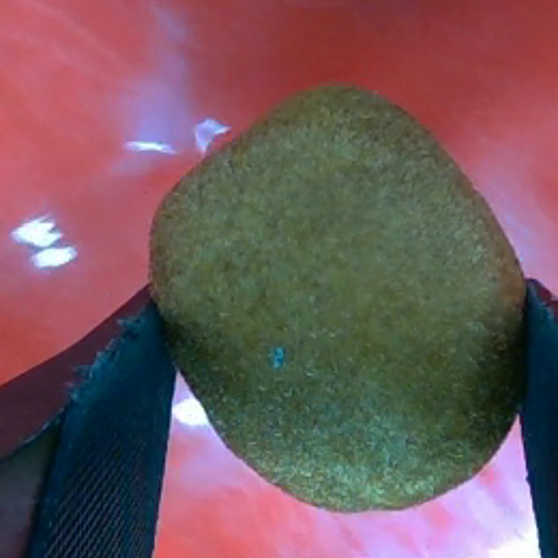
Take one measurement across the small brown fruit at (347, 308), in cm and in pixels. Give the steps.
Actual span ≈ 5.6 cm
Edge pixels: (202, 406), (491, 213)
Span in pixels = √((491 - 202)² + (406 - 213)²) = 348 px
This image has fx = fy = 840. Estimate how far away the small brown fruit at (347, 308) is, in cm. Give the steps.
Depth = focal length × actual span / span in pixels = 840 × 5.6 / 348 = 13.5 cm
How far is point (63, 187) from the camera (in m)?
0.199
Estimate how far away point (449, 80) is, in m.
0.193
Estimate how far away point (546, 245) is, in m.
0.205
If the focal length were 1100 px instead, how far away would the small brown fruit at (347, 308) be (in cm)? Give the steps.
Depth = focal length × actual span / span in pixels = 1100 × 5.6 / 348 = 17.7 cm
